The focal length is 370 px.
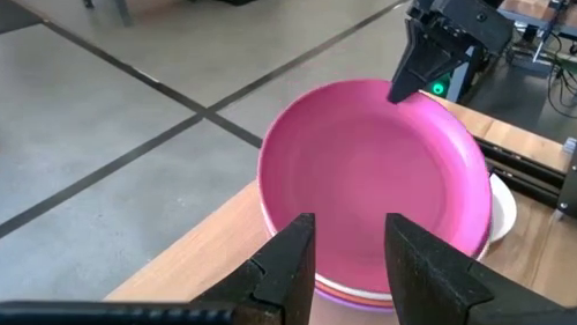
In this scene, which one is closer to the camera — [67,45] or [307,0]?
[67,45]

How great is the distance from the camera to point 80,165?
1.88 metres

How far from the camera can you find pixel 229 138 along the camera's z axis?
2.04m

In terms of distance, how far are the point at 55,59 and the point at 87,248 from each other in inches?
67.78

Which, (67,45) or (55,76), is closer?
(55,76)

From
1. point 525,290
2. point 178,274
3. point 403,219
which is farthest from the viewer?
point 178,274

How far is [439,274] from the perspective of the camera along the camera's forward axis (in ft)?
0.22

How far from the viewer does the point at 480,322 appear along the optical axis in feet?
0.17

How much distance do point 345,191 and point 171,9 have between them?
345.4 centimetres

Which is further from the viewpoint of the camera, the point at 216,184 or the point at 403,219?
the point at 216,184

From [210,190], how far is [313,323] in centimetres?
152.3

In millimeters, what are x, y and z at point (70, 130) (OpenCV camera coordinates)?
(-1157, -172, 2092)

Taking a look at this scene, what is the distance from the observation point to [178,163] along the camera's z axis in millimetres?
1894

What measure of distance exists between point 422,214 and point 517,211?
331 mm

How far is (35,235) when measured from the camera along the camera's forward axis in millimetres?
1584

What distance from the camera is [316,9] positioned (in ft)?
11.27

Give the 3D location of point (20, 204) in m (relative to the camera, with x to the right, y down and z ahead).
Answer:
(-1.155, 0.180, 1.706)

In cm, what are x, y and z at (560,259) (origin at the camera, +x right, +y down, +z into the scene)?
(37.8, 13.5, 48.4)

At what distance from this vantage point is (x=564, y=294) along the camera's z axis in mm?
445

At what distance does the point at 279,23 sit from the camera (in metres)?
3.19

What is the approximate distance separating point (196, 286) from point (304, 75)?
237.2 centimetres

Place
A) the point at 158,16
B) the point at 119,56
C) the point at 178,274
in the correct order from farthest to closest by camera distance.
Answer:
the point at 158,16, the point at 119,56, the point at 178,274

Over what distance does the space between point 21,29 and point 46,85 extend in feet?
3.14
